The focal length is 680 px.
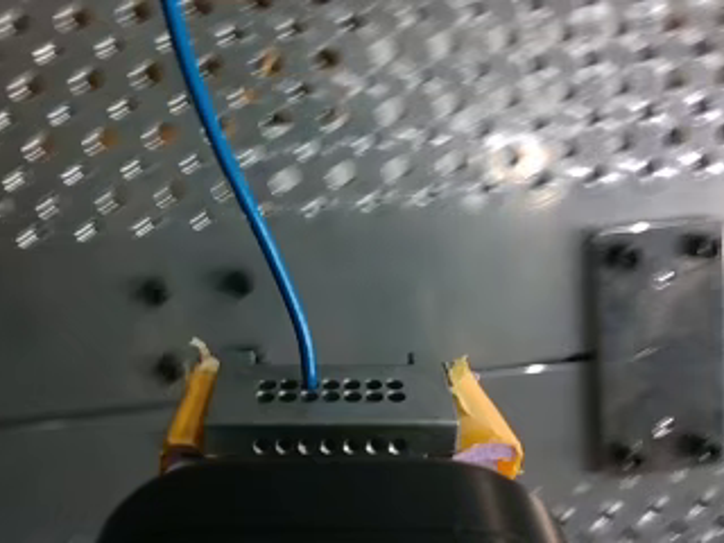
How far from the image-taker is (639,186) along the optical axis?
255 mm

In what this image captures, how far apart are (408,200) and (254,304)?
0.220 ft

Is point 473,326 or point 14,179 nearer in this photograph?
point 14,179

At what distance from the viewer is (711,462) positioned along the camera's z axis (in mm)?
276

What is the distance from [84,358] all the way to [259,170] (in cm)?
9.4

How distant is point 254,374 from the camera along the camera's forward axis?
0.13m

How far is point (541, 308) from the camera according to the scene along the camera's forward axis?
10.25 inches

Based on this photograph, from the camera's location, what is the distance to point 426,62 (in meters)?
0.24

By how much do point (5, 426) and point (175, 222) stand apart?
0.328 feet

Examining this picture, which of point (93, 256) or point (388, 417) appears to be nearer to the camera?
point (388, 417)

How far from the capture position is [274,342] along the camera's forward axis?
9.83 inches

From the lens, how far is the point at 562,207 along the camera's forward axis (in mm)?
253

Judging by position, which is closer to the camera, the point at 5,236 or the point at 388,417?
the point at 388,417

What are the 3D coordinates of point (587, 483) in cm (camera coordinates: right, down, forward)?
(9.0, 8.5, 27.8)

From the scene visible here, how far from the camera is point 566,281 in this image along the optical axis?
259 millimetres

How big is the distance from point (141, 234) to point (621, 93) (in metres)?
0.17

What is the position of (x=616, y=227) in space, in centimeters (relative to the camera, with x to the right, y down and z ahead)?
(9.3, -1.6, 25.7)

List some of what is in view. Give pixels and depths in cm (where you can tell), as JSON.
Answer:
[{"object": "blue cable", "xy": [234, 170]}, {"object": "perforated table", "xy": [514, 102], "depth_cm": 24.3}, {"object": "black connector", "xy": [329, 419], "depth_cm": 11.5}]
